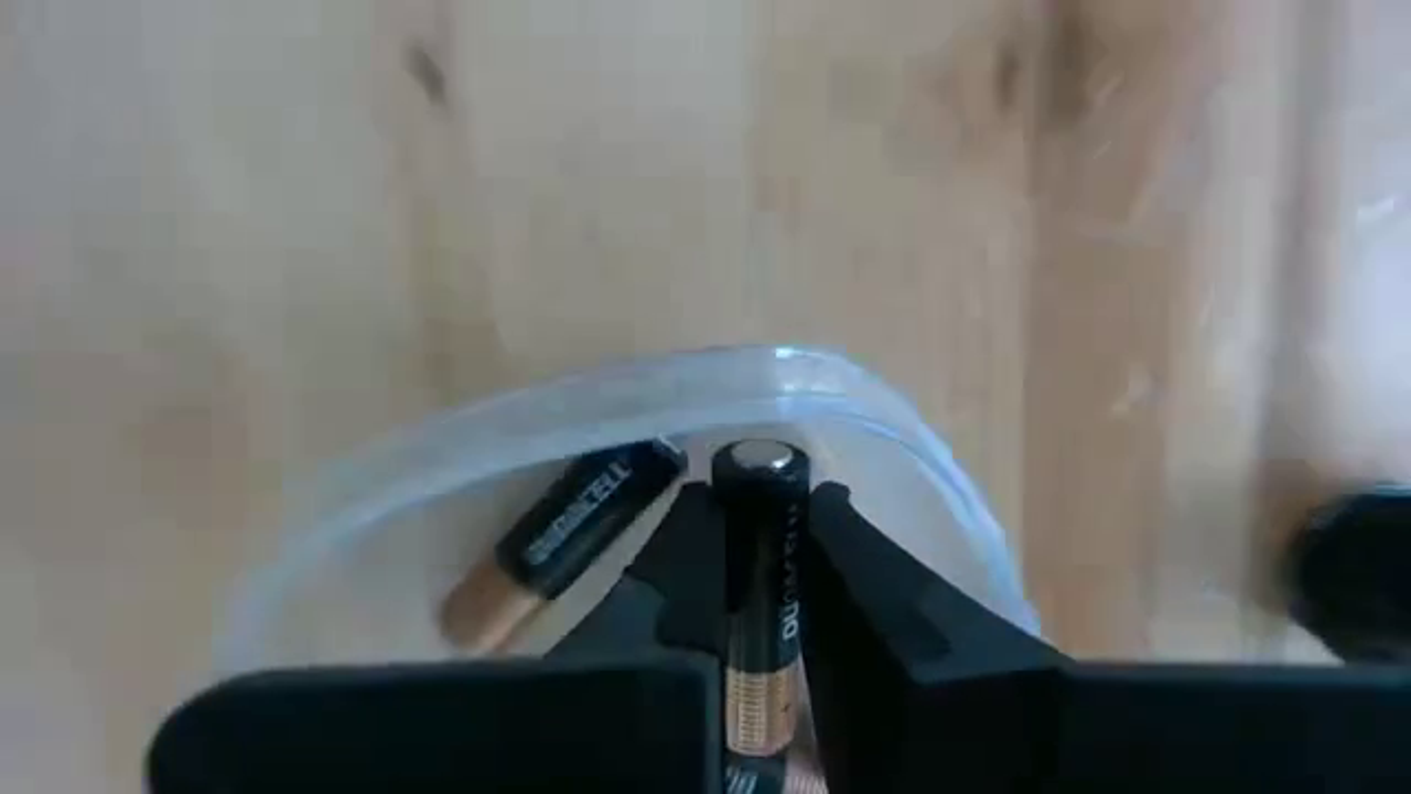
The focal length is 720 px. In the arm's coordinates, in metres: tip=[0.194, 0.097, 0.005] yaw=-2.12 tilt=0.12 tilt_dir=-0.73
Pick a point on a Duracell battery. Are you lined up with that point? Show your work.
Duracell battery: pixel (614, 481)
Going straight down, the gripper lands at: (775, 517)
Gap right in the image ≈ -0.025 m
Gap up in the image ≈ 0.003 m
Image right, in the arm's axes = (cos(yaw), sin(yaw)) = (cos(-2.12), sin(-2.12)) = (-0.522, -0.853)
Image up, in the arm's axes = (-sin(yaw), cos(yaw)) = (0.853, -0.522)
Move = gap right × image right + gap up × image up = -0.025 × (-0.522, -0.853) + 0.003 × (0.853, -0.522) = (0.016, 0.020) m
Target = tip + move = (0.194, 0.097) + (0.016, 0.020) = (0.210, 0.117) m
Length of the move = √(0.016² + 0.020²) = 0.026 m
Lined up (within 0.02 m)? 0.026 ≥ 0.02, so no
